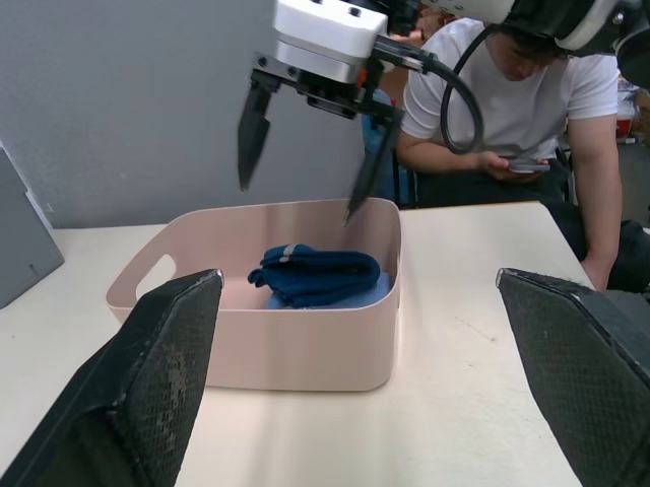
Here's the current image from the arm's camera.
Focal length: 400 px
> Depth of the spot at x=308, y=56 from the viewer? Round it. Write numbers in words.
nineteen centimetres
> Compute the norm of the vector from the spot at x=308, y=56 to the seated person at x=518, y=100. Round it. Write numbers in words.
eighty-four centimetres
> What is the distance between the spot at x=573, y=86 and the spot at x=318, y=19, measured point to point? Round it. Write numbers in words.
ninety centimetres
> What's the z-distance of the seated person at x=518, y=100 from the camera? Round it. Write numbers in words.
eighty-seven centimetres
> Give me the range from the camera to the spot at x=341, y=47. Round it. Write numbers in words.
eighteen centimetres
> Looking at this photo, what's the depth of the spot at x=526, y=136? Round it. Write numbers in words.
ninety centimetres
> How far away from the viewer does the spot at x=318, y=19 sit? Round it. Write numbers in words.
seventeen centimetres
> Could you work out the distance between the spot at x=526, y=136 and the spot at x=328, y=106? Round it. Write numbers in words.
eighty-two centimetres
